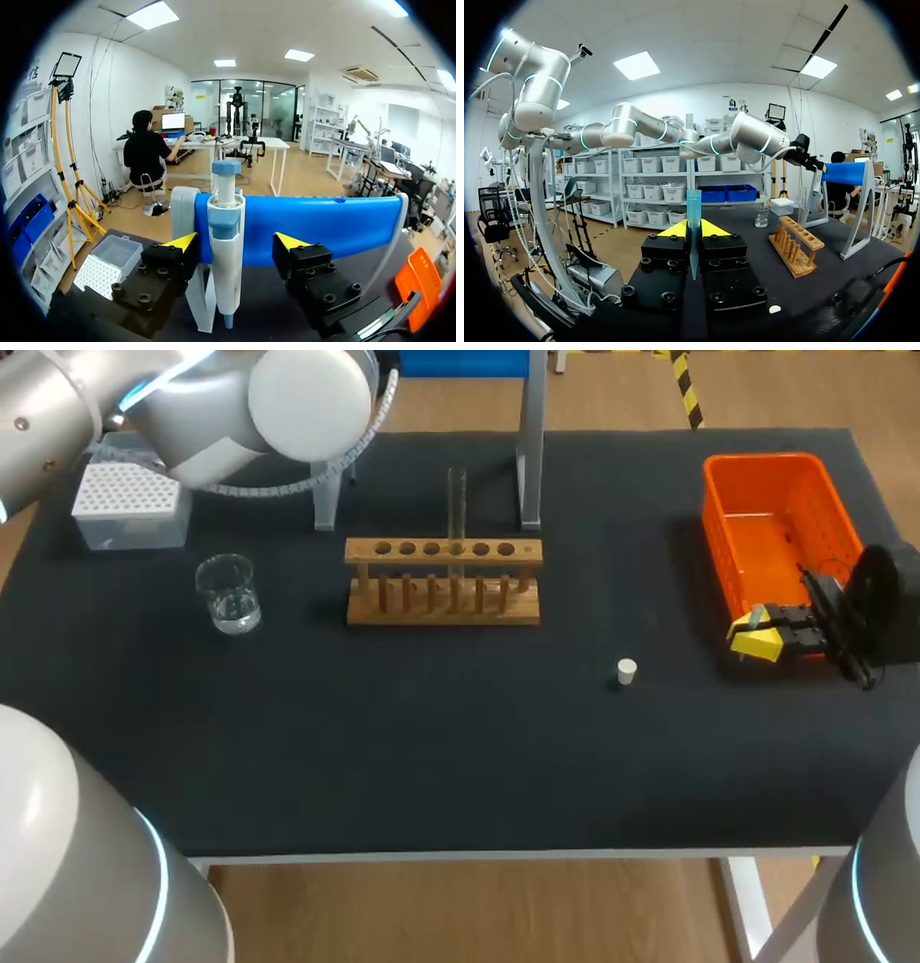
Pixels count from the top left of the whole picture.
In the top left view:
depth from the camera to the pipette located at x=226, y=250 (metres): 0.1
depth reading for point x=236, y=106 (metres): 2.7
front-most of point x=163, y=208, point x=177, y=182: point x=163, y=208
